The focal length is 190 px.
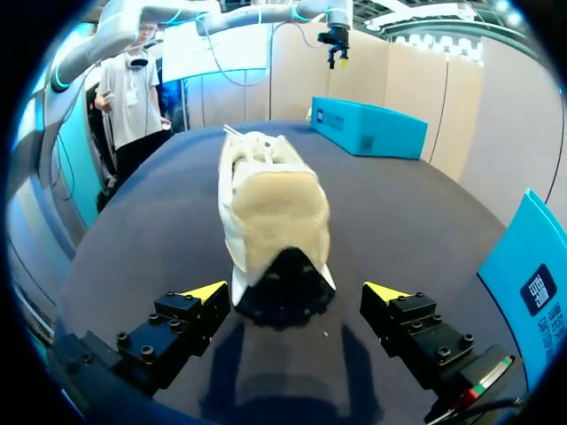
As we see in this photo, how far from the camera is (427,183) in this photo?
1.261ft

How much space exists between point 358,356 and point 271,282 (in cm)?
10.1

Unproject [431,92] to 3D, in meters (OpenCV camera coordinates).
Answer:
(1.588, -1.466, 1.362)

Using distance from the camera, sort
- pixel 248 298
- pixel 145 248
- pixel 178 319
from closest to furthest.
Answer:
pixel 178 319 → pixel 248 298 → pixel 145 248

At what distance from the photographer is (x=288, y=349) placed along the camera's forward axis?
123mm

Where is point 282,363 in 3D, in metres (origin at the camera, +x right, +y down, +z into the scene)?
(-0.011, 0.113, 0.112)

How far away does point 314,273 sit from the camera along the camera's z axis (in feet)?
0.361

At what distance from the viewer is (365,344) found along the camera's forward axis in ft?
0.406

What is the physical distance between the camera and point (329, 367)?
0.110m

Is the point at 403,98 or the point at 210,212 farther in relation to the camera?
the point at 403,98

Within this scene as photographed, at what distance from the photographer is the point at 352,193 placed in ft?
1.024

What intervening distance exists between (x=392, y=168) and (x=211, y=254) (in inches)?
17.94

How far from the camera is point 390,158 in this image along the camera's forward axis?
19.30 inches

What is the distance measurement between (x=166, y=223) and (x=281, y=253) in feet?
0.743

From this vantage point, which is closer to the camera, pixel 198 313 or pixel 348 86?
pixel 198 313

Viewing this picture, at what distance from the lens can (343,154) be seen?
0.472 m

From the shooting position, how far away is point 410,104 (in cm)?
166.1

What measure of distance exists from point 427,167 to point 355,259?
1.673ft

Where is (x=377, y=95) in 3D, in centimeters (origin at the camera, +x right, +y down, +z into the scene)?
(106.1, -159.3, 186.9)

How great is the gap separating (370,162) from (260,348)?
18.42 inches

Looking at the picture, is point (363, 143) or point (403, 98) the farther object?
point (403, 98)

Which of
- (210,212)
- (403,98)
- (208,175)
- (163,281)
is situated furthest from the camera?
(403,98)

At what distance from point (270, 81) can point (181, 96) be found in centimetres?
99.6
